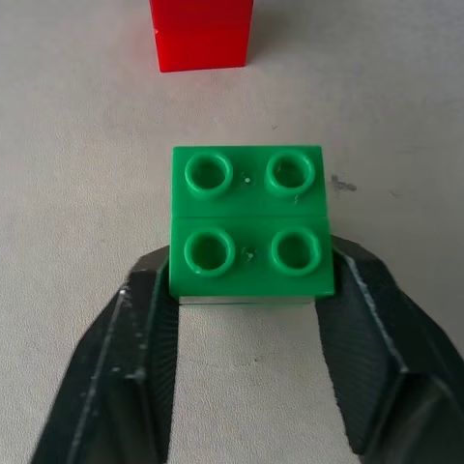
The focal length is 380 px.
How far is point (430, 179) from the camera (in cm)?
12.5
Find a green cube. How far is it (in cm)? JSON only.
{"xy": [248, 217], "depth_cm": 8.3}
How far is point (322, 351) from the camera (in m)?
0.099
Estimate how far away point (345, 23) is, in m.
0.145
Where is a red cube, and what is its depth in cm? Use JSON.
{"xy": [198, 33], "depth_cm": 12.6}
